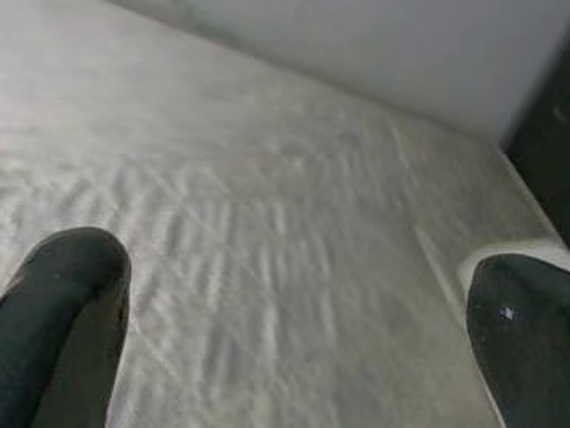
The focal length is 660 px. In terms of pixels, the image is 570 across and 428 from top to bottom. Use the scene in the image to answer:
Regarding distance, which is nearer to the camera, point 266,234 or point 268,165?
point 266,234

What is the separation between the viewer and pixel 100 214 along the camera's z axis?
72.9 centimetres

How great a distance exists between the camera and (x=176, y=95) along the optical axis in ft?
3.516

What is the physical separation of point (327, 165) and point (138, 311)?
0.520 meters

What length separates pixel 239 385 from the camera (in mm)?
595

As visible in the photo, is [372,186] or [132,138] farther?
[372,186]

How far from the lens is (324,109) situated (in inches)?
50.07

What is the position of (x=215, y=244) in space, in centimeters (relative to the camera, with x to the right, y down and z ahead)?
(-8.1, 3.7, 76.4)

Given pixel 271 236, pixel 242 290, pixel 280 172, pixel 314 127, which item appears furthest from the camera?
pixel 314 127

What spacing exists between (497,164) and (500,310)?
1.349m

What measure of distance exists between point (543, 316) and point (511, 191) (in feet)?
4.138

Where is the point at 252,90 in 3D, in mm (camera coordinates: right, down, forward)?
(-60, -227, 1214)

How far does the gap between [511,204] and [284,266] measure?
614 millimetres

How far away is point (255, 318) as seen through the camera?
68.4 centimetres

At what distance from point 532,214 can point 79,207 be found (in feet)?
2.783

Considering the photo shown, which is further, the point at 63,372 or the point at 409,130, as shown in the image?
the point at 409,130

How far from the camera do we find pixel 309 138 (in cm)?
112.8

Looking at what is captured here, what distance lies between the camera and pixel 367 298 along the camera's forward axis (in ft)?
2.614

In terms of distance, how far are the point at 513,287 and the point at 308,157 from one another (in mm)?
976

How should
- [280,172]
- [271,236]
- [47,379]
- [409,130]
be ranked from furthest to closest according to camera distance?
[409,130], [280,172], [271,236], [47,379]

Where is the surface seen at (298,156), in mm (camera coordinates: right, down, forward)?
(23, -91, 1055)

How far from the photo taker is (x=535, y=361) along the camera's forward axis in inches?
3.26

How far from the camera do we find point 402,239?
3.144 ft
